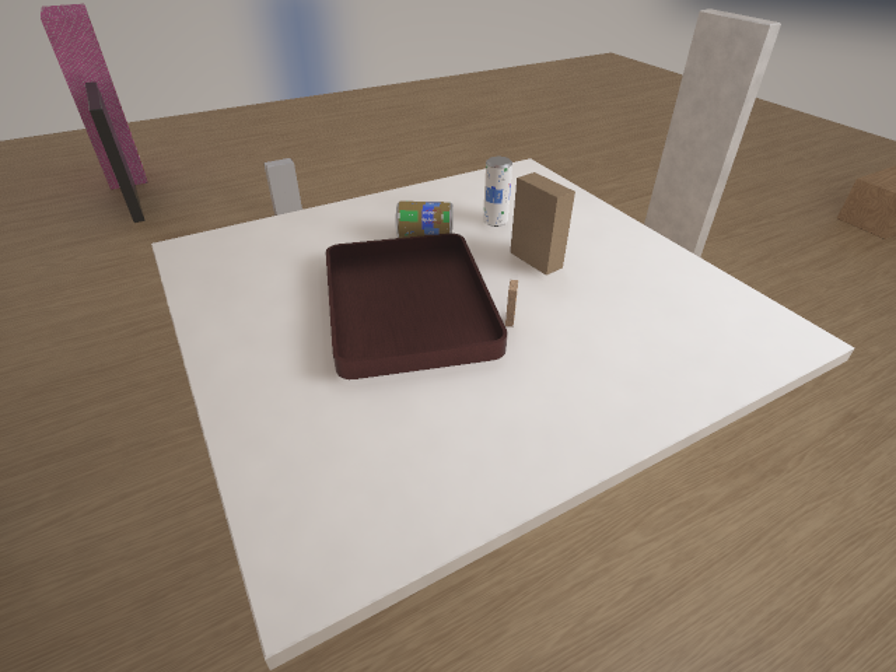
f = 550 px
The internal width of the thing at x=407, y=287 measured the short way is 9.8 in.
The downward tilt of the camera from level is 40°.
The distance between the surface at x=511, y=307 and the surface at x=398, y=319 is 7.3 in.
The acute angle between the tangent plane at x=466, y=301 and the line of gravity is 90°.
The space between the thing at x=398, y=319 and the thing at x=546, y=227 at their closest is 3.5 in.
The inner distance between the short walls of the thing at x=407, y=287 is 12.8 in.
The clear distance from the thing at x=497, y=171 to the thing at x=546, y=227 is 3.6 in.
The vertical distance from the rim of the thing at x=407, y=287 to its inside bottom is 1.1 in.
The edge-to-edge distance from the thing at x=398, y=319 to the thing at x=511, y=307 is 0.6 in.
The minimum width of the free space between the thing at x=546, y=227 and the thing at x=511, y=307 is 5.6 in.
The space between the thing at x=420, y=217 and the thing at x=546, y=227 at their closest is 4.6 in.
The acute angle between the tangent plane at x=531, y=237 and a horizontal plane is 90°.
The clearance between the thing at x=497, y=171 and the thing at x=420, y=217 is 2.8 in.
